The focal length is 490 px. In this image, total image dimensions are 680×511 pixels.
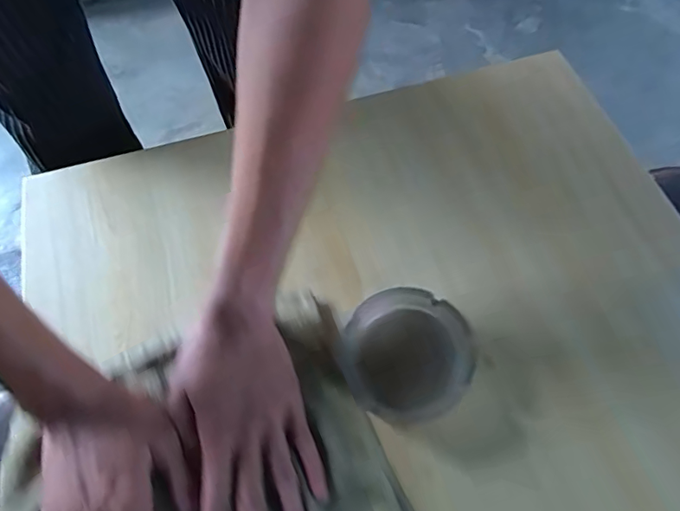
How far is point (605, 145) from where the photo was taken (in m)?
0.503

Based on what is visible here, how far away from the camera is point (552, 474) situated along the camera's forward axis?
364 millimetres

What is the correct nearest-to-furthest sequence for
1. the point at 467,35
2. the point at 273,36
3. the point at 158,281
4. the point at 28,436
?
1. the point at 273,36
2. the point at 28,436
3. the point at 158,281
4. the point at 467,35

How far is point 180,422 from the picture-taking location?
1.183 feet

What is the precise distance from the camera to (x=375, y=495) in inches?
13.81

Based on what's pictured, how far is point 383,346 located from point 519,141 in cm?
27.5

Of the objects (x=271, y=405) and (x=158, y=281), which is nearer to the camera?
(x=271, y=405)

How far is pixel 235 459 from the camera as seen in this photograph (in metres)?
0.347

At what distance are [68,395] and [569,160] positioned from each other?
49.4cm

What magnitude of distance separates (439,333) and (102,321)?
291mm

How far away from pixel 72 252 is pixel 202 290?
0.137m

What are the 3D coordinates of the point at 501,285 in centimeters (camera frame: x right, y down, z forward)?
(14.3, 2.6, 43.0)

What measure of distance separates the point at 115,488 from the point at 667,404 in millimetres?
408

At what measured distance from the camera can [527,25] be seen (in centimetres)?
139.3

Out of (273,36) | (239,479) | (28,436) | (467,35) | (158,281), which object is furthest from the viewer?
(467,35)

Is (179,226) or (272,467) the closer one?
(272,467)

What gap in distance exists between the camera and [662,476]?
0.360m

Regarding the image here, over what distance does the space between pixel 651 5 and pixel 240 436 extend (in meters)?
1.649

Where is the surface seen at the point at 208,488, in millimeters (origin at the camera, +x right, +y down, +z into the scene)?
(-91, 163, 339)

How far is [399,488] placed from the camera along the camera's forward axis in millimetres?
357

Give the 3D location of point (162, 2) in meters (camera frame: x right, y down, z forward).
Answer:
(-0.489, -0.696, 1.337)

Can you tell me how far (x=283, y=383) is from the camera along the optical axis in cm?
37.5

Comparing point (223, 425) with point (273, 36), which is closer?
point (273, 36)
